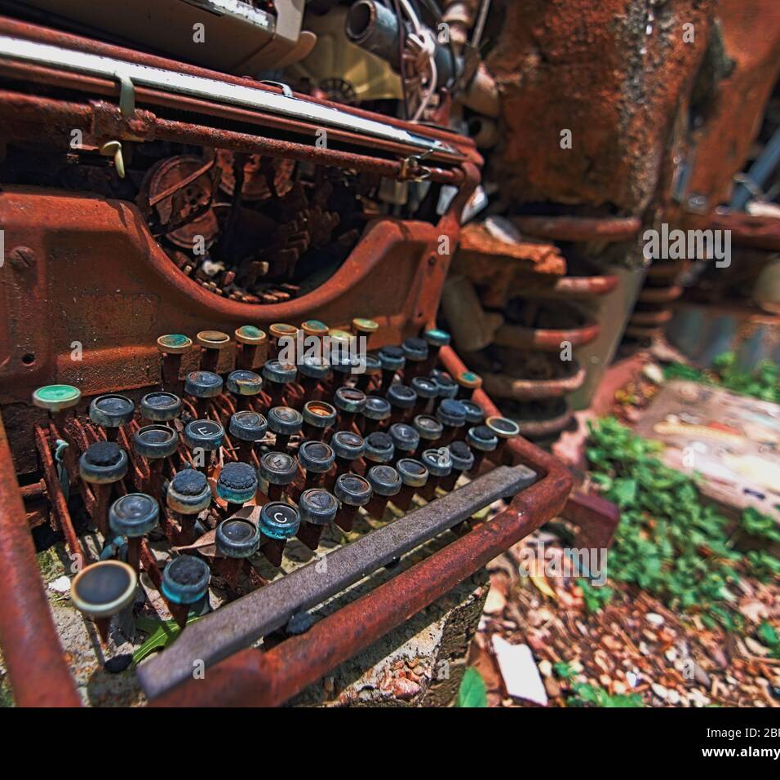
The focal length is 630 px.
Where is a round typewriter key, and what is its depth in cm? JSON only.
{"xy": [102, 477], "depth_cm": 19.7}
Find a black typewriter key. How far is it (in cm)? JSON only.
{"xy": [188, 502], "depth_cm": 20.0}
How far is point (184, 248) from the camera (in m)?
0.267
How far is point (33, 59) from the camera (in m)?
0.185
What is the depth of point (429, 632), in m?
0.251
